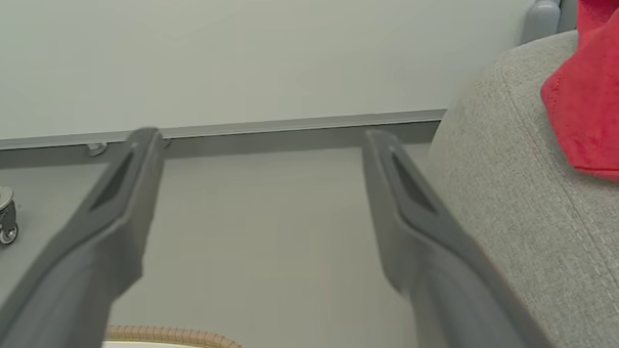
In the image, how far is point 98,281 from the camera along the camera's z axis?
78mm

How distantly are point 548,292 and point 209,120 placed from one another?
55.8 centimetres

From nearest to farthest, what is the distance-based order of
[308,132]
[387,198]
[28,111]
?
[387,198] < [28,111] < [308,132]

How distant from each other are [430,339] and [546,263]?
230 mm

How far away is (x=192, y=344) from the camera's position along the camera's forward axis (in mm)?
432

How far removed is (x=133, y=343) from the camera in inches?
17.23

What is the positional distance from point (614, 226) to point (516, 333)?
0.230 m

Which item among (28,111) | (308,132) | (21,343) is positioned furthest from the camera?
(308,132)

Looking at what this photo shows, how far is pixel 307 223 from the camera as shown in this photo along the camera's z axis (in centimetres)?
70.7

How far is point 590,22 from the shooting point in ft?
1.130

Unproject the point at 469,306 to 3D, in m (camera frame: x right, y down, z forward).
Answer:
(0.021, 0.018, 0.075)

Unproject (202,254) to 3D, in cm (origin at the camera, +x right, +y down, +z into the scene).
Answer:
(-14.4, 10.7, 68.0)

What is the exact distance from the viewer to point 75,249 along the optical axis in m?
0.077

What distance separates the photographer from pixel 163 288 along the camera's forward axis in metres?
0.645

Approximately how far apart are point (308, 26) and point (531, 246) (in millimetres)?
435

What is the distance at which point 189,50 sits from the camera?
659 millimetres

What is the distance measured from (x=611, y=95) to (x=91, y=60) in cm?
61.3

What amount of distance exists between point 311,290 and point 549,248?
38.4 centimetres

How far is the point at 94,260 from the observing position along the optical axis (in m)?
0.077

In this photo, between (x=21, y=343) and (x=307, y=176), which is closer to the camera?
(x=21, y=343)

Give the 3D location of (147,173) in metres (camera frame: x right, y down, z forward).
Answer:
(-0.032, 0.000, 0.096)

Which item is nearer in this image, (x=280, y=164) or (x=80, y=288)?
(x=80, y=288)

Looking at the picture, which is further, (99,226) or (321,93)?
(321,93)
